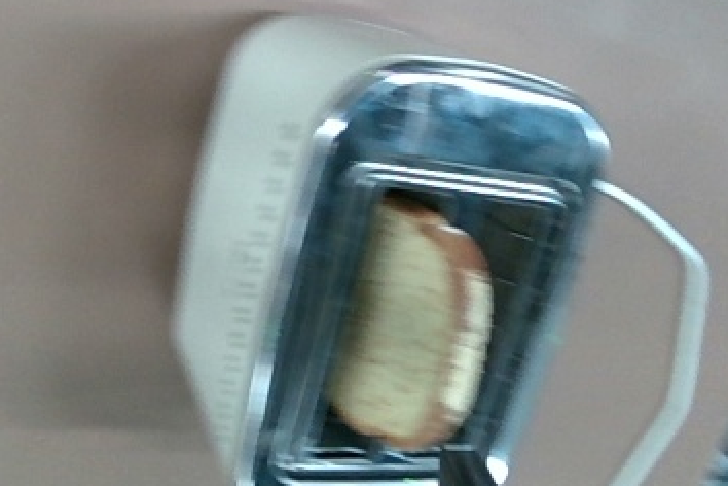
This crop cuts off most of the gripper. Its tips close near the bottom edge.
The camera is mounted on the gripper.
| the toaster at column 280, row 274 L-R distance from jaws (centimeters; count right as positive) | 2.0 |
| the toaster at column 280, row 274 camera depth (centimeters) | 35.3 |
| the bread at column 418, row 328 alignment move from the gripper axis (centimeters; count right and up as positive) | 8.0, -2.9 |
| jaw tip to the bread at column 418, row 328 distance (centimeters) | 20.0 |
